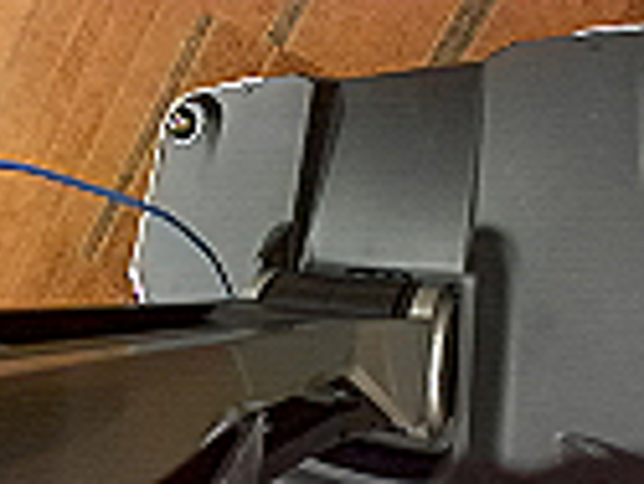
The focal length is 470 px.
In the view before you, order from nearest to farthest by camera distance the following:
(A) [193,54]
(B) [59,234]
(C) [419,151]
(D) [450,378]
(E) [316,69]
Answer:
(D) [450,378] < (C) [419,151] < (E) [316,69] < (A) [193,54] < (B) [59,234]

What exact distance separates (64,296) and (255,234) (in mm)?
826

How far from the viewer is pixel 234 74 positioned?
94.1cm

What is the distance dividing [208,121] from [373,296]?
34.8 centimetres

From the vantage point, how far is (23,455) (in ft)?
0.383

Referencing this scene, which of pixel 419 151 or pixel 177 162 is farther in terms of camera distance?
pixel 177 162

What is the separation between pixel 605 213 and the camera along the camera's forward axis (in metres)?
0.376

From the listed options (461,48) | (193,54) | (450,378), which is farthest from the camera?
(193,54)

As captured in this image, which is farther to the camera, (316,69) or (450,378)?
(316,69)

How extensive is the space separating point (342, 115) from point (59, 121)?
0.905 m

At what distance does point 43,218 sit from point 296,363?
113.3cm

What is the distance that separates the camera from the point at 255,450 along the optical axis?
128mm

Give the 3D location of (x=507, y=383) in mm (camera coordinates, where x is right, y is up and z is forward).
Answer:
(155, -118, 382)

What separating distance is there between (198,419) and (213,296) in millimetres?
381

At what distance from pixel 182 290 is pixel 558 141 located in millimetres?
428

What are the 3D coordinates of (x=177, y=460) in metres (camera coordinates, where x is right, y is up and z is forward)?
(-0.047, -0.072, 0.154)

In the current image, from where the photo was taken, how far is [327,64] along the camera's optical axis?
837 millimetres

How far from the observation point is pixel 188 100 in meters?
0.591

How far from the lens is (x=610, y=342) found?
0.363m

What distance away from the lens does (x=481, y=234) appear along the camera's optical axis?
1.342 ft

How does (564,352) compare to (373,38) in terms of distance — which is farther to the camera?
(373,38)

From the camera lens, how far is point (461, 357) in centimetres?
39.4

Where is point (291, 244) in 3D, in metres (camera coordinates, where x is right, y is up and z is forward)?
(-0.032, -0.003, 0.499)
